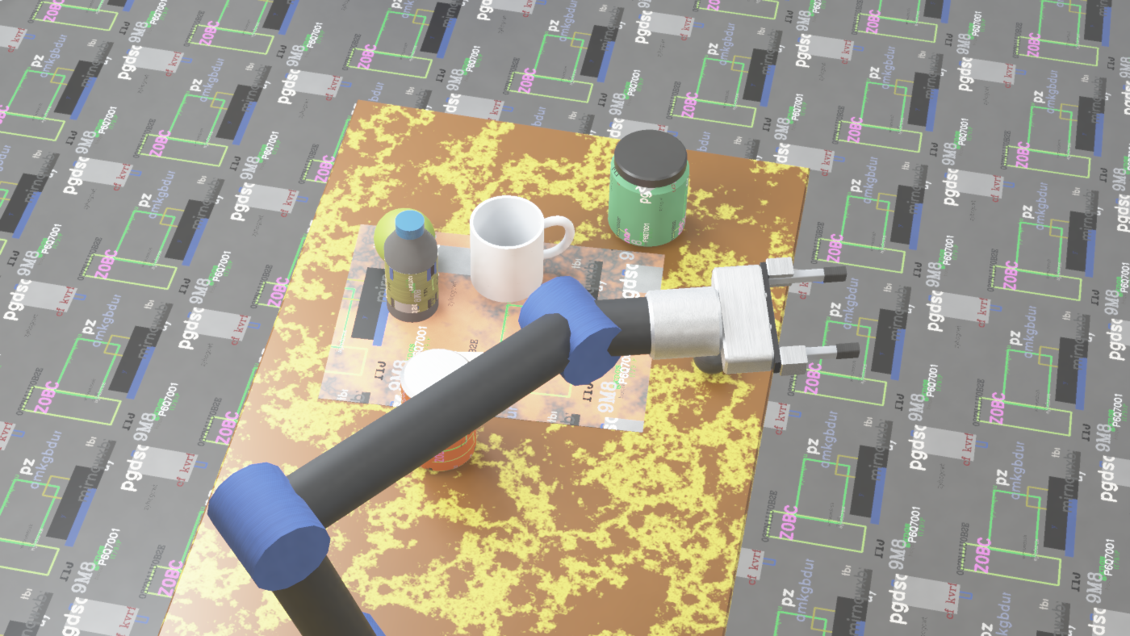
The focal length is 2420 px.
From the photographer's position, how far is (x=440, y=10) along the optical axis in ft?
13.880

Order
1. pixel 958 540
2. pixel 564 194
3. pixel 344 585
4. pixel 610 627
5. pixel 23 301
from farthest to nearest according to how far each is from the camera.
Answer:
pixel 23 301, pixel 958 540, pixel 564 194, pixel 610 627, pixel 344 585

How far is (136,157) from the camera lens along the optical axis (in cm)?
396.9

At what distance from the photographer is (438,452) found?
206.2 centimetres

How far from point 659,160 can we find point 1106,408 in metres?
1.320

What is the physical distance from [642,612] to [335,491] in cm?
47.4

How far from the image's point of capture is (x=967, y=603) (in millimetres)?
3409

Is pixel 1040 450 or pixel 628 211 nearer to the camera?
pixel 628 211

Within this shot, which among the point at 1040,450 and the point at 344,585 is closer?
the point at 344,585

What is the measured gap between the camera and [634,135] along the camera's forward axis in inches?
102.84

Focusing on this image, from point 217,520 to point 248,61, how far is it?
230.1 centimetres

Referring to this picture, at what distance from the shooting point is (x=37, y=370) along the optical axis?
3.658 meters

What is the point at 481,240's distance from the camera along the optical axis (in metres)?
2.534

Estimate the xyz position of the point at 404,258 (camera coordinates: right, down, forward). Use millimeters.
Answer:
(-165, -61, 2498)

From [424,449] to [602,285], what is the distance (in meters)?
0.610

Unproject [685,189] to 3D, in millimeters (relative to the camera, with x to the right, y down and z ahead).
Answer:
(130, -139, 2610)

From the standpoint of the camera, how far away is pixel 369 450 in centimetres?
199.3
